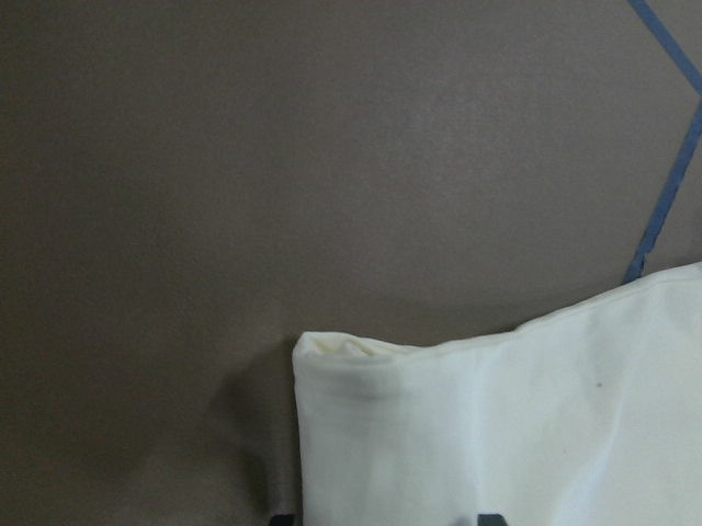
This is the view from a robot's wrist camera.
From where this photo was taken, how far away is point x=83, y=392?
0.141 m
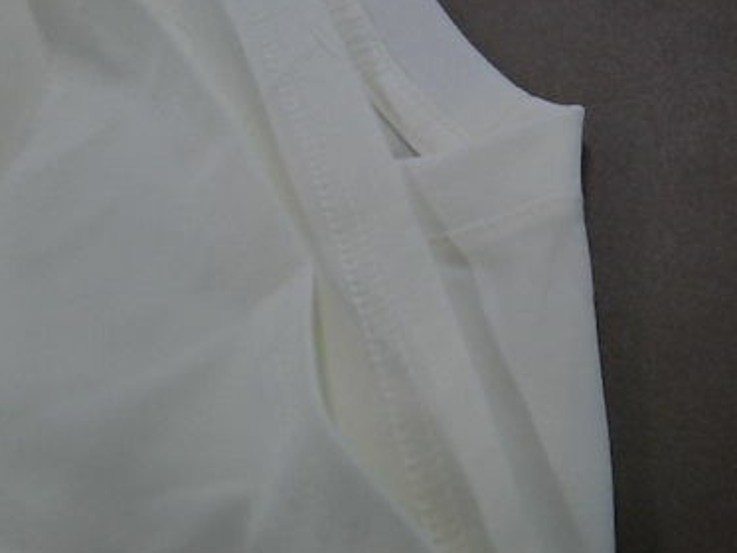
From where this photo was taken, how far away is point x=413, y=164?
0.213 m
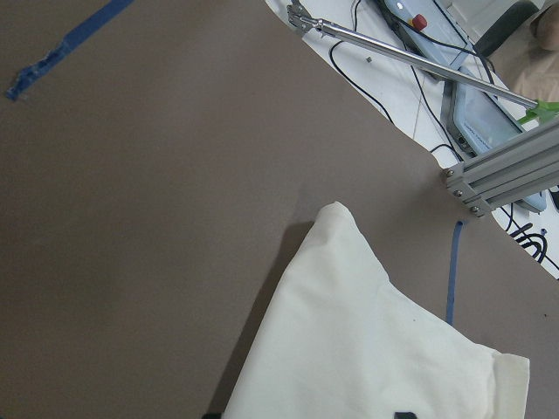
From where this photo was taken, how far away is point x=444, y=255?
0.430 m
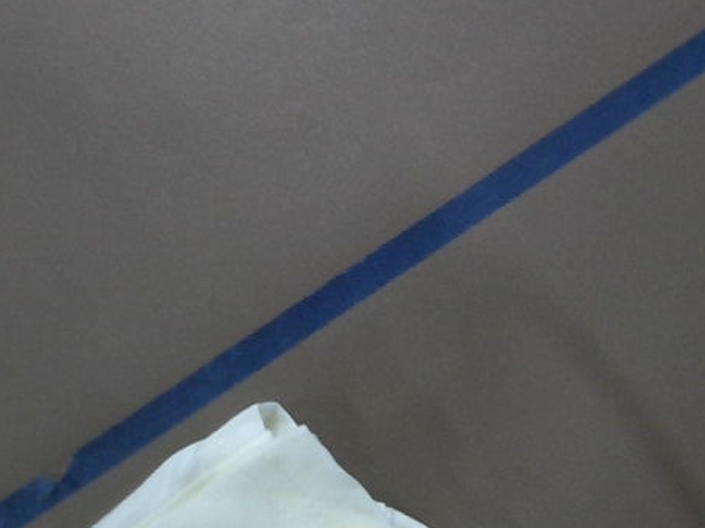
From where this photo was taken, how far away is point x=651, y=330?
0.205 m
